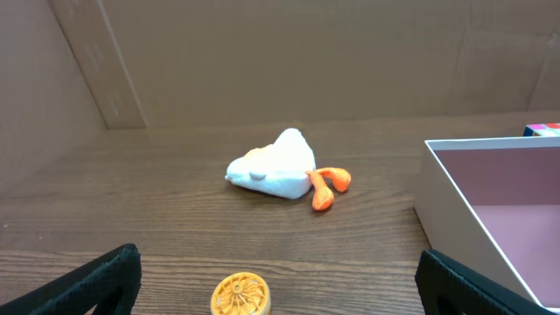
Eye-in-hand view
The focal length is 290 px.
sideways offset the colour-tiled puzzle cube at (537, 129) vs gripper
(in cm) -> Right 33.8 centimeters
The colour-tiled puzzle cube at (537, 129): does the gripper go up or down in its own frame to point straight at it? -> Down
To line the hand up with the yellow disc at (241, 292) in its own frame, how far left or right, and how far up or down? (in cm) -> Left 3.4 centimeters, down 14.1 centimeters
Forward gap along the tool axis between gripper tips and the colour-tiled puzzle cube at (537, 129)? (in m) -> Approximately 0.279 meters
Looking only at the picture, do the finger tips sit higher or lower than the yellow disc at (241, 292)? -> Higher
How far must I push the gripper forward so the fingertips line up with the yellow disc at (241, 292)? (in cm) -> Approximately 9.9 centimeters
